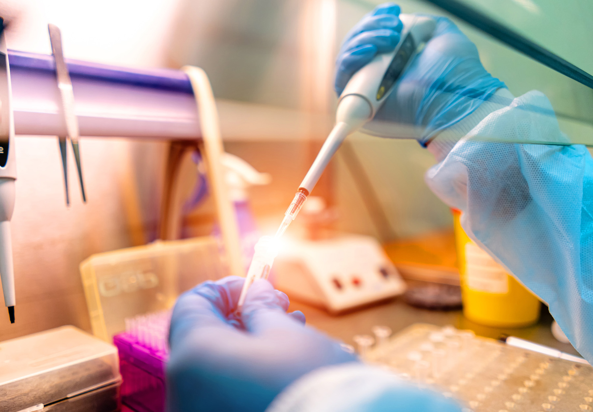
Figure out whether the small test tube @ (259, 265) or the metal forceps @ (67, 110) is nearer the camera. the small test tube
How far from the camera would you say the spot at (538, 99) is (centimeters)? 25.4 centimeters
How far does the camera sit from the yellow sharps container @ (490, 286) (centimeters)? 46.0 centimeters
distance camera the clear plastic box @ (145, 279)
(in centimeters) 39.7 centimeters
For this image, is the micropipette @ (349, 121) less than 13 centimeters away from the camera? no
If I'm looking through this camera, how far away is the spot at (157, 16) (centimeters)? 44.5 centimeters
